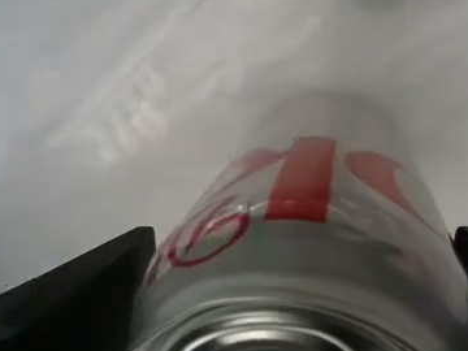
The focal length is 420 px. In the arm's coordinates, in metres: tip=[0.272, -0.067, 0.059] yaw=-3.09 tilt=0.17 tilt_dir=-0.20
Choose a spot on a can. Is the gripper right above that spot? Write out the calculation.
Can: pixel (307, 302)
Going straight down, the gripper lands at: (300, 243)
Offset right in the picture ≈ 0.004 m
Offset up in the picture ≈ 0.007 m (as if seen from straight overhead; perspective puts the point's pixel below the landing spot)
Picture right, in the arm's axes = (cos(yaw), sin(yaw)) = (cos(-3.09), sin(-3.09)) = (-0.999, -0.052)
Picture up, in the arm's axes = (-sin(yaw), cos(yaw)) = (0.052, -0.999)
Move = offset right · picture right + offset up · picture up = 0.004 · (-0.999, -0.052) + 0.007 · (0.052, -0.999) = (-0.004, -0.007) m
New position = tip + move = (0.272, -0.067) + (-0.004, -0.007) = (0.268, -0.074) m
Length of the move = √((-0.004)² + (-0.007)²) = 0.008 m
Lined up (within 0.02 m)? 0.008 < 0.02, so yes
